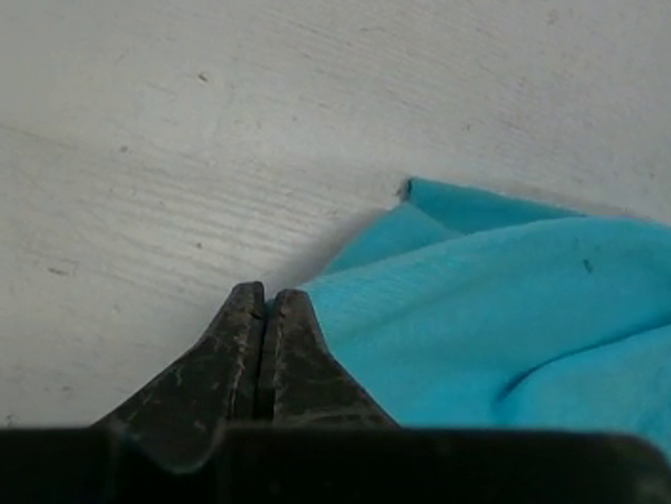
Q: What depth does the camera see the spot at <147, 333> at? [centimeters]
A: 28.2 cm
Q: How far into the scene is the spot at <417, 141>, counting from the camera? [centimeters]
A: 32.4 cm
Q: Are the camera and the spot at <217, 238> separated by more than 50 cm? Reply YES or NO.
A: NO
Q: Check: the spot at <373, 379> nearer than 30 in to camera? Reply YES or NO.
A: YES
